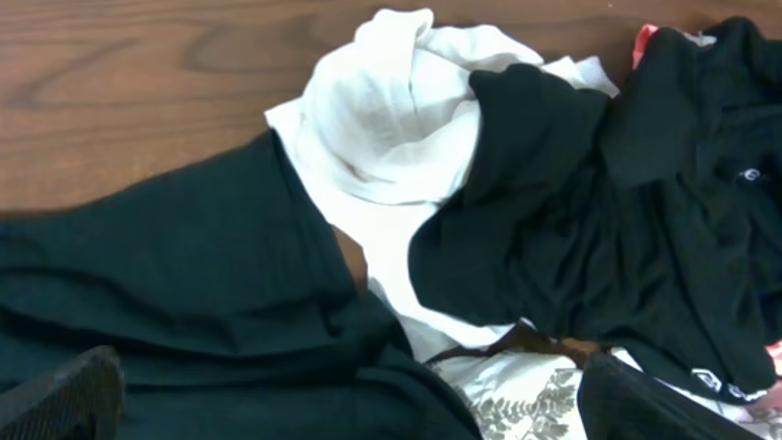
- Ignoring left-right and up-down, how far ahead of the fingers along the gripper's pointing direction is the black garment near x=623, y=229, in cm? Round it.
- Approximately 21 centimeters.
- Left or right: which way must the jaws travel to line up with the white garment near x=377, y=131?
- Right.
- How much does the wrist need to advance for the fingertips to be even with the white garment near x=377, y=131, in cm? Round it.
- Approximately 23 centimeters.
- Give the horizontal offset in the image from the fingertips to the black garment near x=623, y=229. (Unit: cm) Round it.
- 18 centimeters to the right.
